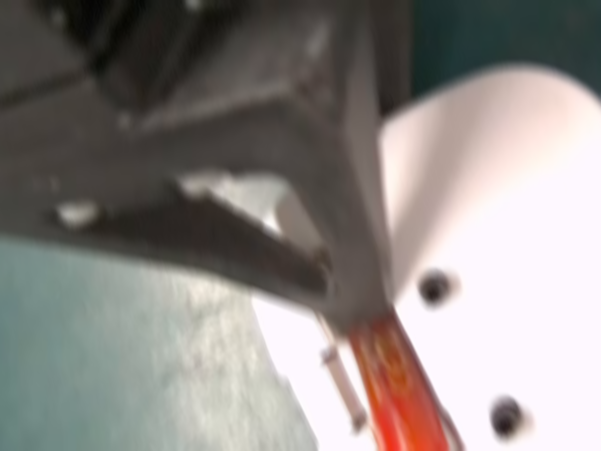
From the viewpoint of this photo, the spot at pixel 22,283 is 20.9 cm away.
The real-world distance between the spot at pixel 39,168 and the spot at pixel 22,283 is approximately 13.7 cm.
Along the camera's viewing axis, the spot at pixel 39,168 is 8.4 cm out.
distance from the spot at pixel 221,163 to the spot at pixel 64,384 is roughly 14.7 cm
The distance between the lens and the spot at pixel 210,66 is 7.8 cm.
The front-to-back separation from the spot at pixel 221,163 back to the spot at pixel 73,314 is 12.2 cm.
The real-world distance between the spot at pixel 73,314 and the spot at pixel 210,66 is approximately 14.5 cm.
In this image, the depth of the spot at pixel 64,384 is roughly 20.3 cm.
